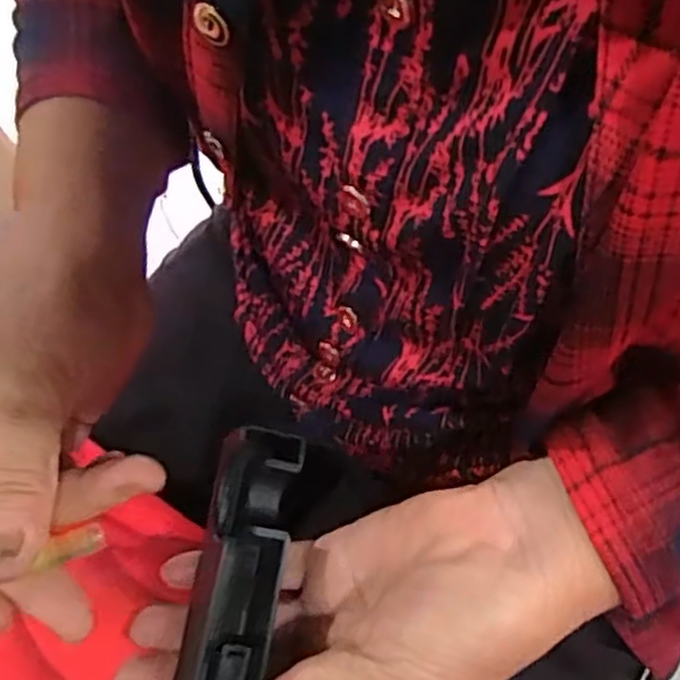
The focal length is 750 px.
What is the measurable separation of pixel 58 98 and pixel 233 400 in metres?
0.21

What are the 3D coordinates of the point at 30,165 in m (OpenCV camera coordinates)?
(-0.109, -0.062, 0.282)

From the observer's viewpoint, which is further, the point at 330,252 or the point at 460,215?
the point at 330,252

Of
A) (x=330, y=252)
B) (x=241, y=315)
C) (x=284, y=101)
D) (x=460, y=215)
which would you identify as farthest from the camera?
(x=241, y=315)

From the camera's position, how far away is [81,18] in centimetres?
30.4

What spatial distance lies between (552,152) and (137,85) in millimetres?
198

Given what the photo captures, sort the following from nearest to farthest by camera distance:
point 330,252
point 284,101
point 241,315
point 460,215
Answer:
point 460,215 → point 284,101 → point 330,252 → point 241,315

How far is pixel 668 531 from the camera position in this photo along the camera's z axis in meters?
0.23

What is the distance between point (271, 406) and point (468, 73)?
290 mm

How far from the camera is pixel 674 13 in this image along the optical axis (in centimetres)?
14.0

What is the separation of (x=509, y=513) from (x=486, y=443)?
0.310ft

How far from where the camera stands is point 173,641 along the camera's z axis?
0.884 ft

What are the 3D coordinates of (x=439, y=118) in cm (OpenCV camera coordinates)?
(2.8, -6.1, 20.5)

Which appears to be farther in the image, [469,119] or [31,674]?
[31,674]

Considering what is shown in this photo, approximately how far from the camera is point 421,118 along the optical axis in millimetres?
210

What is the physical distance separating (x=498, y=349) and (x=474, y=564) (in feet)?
0.23

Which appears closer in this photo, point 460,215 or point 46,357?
point 460,215

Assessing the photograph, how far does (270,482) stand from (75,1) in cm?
20.3

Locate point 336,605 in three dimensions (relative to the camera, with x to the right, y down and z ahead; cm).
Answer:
(0.0, 9.8, 27.3)

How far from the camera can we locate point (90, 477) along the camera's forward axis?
0.26 meters

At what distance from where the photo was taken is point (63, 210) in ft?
0.87

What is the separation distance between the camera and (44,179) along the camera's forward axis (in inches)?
10.84

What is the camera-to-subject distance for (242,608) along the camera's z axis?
0.924 ft
